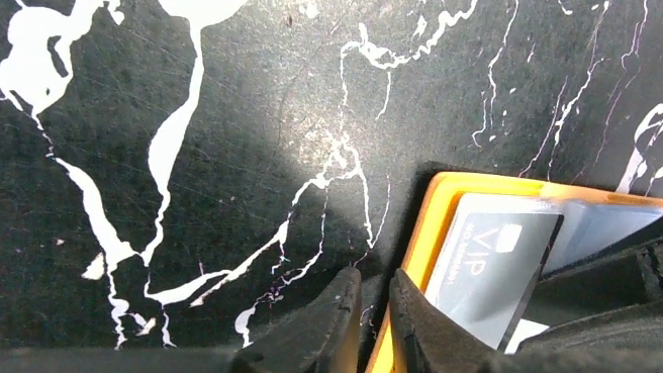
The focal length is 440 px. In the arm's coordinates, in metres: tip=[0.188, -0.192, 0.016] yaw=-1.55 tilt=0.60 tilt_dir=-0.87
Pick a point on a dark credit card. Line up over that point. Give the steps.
Dark credit card: pixel (489, 265)
Where the gripper would land: (367, 270)
Offset right in the image ≈ 0.044 m
Offset up in the image ≈ -0.005 m
Image right, in the arm's axes = (cos(yaw), sin(yaw)) = (cos(-1.55), sin(-1.55)) = (0.021, -1.000)
Image up, in the arm's axes = (-sin(yaw), cos(yaw)) = (1.000, 0.021)
Move = offset right * image right + offset up * image up = 0.044 * (0.021, -1.000) + (-0.005) * (1.000, 0.021) = (-0.004, -0.044) m
New position = tip + move = (0.188, -0.192) + (-0.004, -0.044) = (0.184, -0.236) m
Distance to move = sqrt((-0.004)^2 + (-0.044)^2) = 0.044 m
Lined up to begin with (within 0.02 m)? 0.044 >= 0.02, so no
